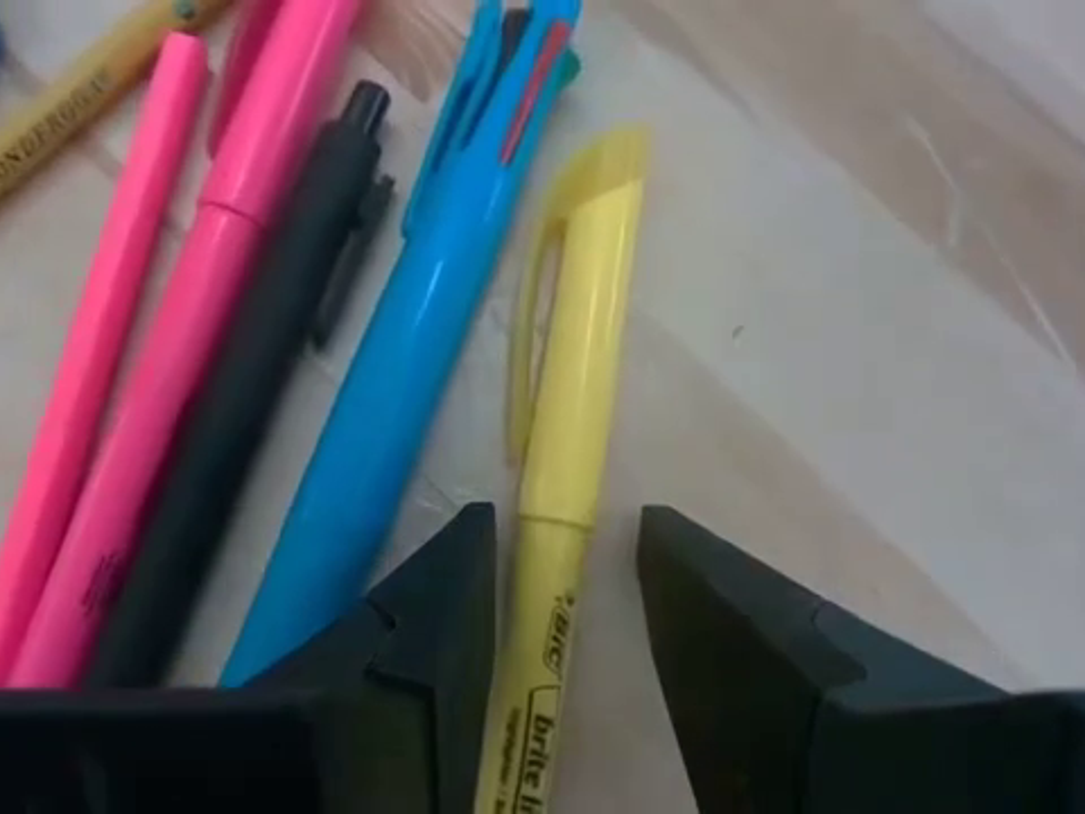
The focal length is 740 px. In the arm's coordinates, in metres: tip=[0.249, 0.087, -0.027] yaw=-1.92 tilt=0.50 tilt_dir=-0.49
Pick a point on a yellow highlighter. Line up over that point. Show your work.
Yellow highlighter: at (566, 387)
Where the gripper would land: (571, 538)
Error right in the image ≈ -0.002 m
Error up in the image ≈ 0.021 m
Image right, in the arm's axes = (cos(yaw), sin(yaw)) = (cos(-1.92), sin(-1.92)) = (-0.342, -0.940)
Image up, in the arm's axes = (-sin(yaw), cos(yaw)) = (0.940, -0.342)
Move = error right × image right + error up × image up = -0.002 × (-0.342, -0.940) + 0.021 × (0.940, -0.342) = (0.020, -0.005) m
Goal = tip + move = (0.249, 0.087) + (0.020, -0.005) = (0.269, 0.082) m
Distance to move = √(0.020² + (-0.005)²) = 0.021 m
Lined up to begin with (within 0.02 m)? 0.021 ≥ 0.02, so no
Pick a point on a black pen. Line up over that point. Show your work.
Black pen: at (261, 340)
Where the gripper would land: (571, 538)
Error right in the image ≈ -0.045 m
Error up in the image ≈ 0.027 m
Image right, in the arm's axes = (cos(yaw), sin(yaw)) = (cos(-1.92), sin(-1.92)) = (-0.342, -0.940)
Image up, in the arm's axes = (-sin(yaw), cos(yaw)) = (0.940, -0.342)
Move = error right × image right + error up × image up = -0.045 × (-0.342, -0.940) + 0.027 × (0.940, -0.342) = (0.041, 0.033) m
Goal = tip + move = (0.249, 0.087) + (0.041, 0.033) = (0.290, 0.120) m
Distance to move = √(0.041² + 0.033²) = 0.053 m
Lined up to begin with (within 0.02 m)? 0.053 ≥ 0.02, so no
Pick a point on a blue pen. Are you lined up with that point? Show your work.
Blue pen: at (419, 317)
Where the gripper would land: (571, 538)
Error right in the image ≈ -0.023 m
Error up in the image ≈ 0.030 m
Image right, in the arm's axes = (cos(yaw), sin(yaw)) = (cos(-1.92), sin(-1.92)) = (-0.342, -0.940)
Image up, in the arm's axes = (-sin(yaw), cos(yaw)) = (0.940, -0.342)
Move = error right × image right + error up × image up = -0.023 × (-0.342, -0.940) + 0.030 × (0.940, -0.342) = (0.036, 0.011) m
Goal = tip + move = (0.249, 0.087) + (0.036, 0.011) = (0.285, 0.098) m
Distance to move = √(0.036² + 0.011²) = 0.038 m
Lined up (within 0.02 m)? 0.038 ≥ 0.02, so no
